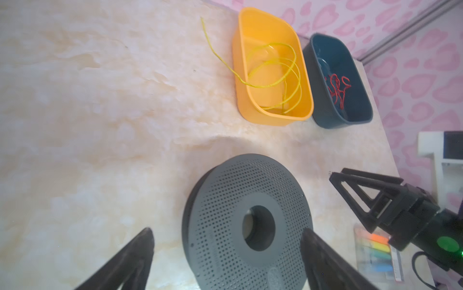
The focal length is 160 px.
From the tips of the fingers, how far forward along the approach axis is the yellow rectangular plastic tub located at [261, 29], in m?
0.408 meters

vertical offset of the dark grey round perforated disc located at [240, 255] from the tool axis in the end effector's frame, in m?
down: 0.124 meters

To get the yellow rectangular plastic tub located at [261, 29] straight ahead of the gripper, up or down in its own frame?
up

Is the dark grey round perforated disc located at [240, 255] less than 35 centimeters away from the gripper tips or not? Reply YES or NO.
YES

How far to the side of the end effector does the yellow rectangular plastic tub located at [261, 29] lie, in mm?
right: 93 millimeters

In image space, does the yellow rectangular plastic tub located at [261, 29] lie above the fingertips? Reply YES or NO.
YES

